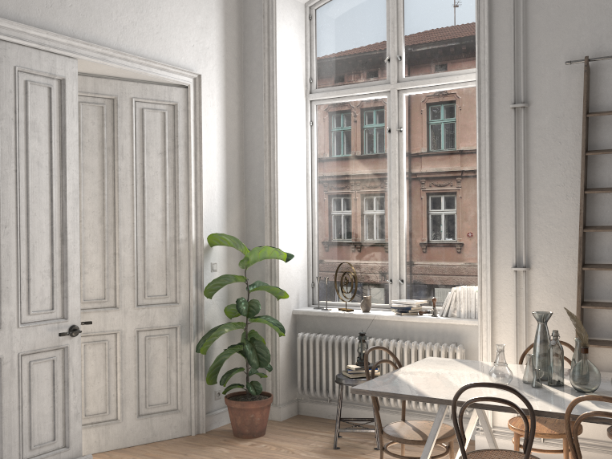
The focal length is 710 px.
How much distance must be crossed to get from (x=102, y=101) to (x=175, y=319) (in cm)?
177

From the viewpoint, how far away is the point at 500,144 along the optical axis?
201 inches

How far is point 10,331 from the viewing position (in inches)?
174

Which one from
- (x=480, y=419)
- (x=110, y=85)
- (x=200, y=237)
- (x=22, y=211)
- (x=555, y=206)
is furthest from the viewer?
(x=200, y=237)

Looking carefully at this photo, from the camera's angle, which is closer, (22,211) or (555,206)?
(22,211)

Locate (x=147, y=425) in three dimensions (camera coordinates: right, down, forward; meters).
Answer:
(-1.23, 1.52, 5.56)

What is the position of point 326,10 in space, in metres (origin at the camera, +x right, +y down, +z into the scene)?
(0.19, -1.99, 6.49)

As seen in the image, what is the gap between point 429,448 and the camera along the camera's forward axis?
379cm

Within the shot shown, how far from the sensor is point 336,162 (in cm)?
644

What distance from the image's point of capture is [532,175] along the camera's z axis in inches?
197

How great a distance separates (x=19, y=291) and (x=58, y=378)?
668 mm

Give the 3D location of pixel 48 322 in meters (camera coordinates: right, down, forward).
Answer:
(-1.66, 0.60, 4.64)

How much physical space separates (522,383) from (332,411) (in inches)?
101

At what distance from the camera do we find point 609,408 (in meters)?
3.34

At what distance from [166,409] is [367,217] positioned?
2333 mm

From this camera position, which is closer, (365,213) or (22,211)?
(22,211)

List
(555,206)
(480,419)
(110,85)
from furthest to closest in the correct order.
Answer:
1. (110,85)
2. (555,206)
3. (480,419)

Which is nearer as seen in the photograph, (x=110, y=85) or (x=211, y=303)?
(x=110, y=85)

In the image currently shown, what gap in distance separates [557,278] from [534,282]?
6.3 inches

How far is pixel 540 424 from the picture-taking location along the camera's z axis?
168 inches

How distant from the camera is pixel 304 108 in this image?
654 centimetres

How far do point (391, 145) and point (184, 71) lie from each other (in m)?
1.82

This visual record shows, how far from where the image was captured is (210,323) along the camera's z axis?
596 cm
